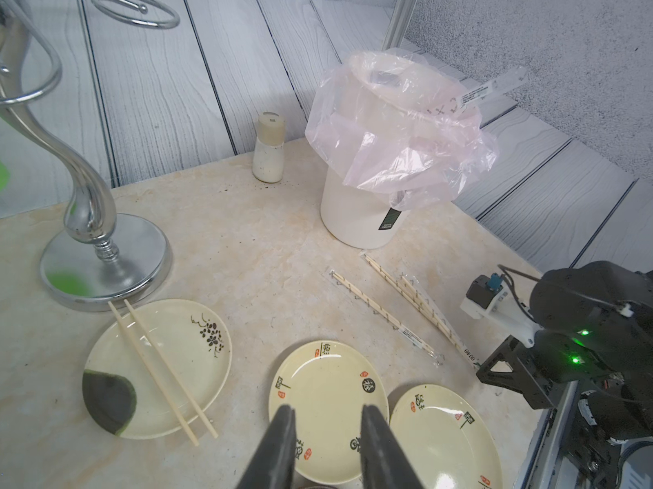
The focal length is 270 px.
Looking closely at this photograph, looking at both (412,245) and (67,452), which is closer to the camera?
(67,452)

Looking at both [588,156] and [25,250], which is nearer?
[25,250]

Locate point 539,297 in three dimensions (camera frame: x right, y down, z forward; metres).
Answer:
(0.198, 0.047, 0.257)

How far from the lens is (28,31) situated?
0.196 meters

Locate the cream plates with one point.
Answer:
[325, 381]

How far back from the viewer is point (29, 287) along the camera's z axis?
32.9cm

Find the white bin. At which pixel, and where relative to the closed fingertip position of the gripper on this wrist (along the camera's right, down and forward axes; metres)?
(356,211), offset (0.051, -0.104, 0.360)

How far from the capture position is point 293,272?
1.466 ft

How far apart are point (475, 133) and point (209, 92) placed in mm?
436

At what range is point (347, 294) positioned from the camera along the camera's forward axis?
448 mm

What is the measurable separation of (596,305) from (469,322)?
277 mm

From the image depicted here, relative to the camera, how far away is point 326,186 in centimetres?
49.5

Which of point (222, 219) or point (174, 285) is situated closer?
point (174, 285)

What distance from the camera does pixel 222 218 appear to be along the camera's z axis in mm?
476

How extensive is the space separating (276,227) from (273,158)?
0.422 ft

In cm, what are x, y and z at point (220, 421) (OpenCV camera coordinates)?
(-12.1, 19.0, 29.9)

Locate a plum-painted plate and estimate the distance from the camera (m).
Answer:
[190,338], 0.339 m

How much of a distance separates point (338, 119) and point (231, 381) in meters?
0.328

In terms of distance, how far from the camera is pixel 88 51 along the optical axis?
359mm

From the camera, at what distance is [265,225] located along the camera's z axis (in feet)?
1.616
